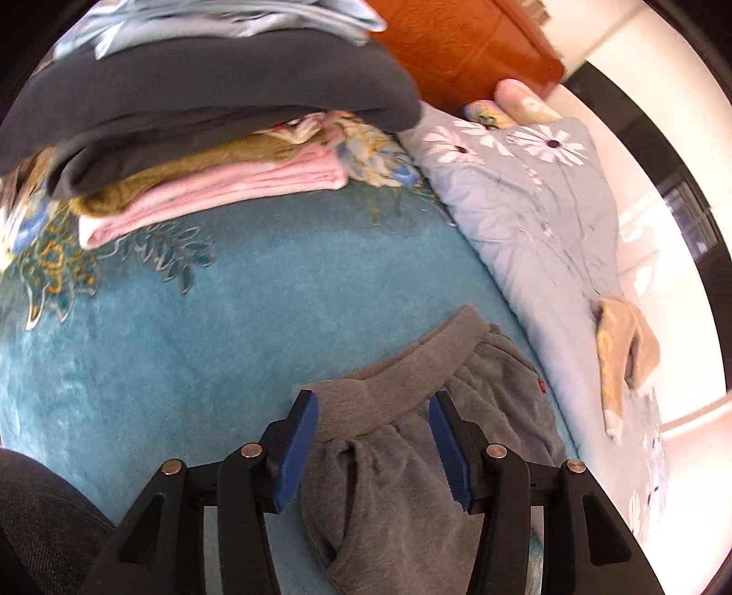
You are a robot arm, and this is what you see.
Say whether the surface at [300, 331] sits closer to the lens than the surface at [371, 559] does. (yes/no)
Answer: No.
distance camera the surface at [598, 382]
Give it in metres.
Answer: 0.40 m.
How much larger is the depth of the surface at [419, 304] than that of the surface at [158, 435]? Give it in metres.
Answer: 0.17 m.
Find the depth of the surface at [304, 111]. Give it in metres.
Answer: 0.19 m.
